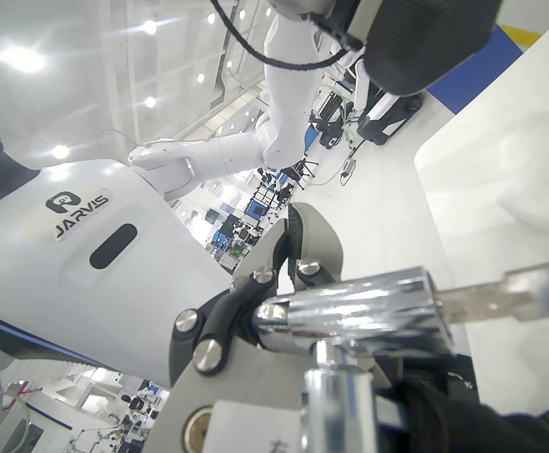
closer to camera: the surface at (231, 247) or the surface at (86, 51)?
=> The surface at (86, 51), I think.
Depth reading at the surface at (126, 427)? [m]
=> Estimated at 2.81 meters.
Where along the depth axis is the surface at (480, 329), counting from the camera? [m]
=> Roughly 0.24 meters.
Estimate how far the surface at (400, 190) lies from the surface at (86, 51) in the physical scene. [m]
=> It's about 4.28 meters.
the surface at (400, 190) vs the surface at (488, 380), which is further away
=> The surface at (400, 190), I'd say.
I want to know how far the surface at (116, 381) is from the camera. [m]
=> Somewhere near 3.16 meters.
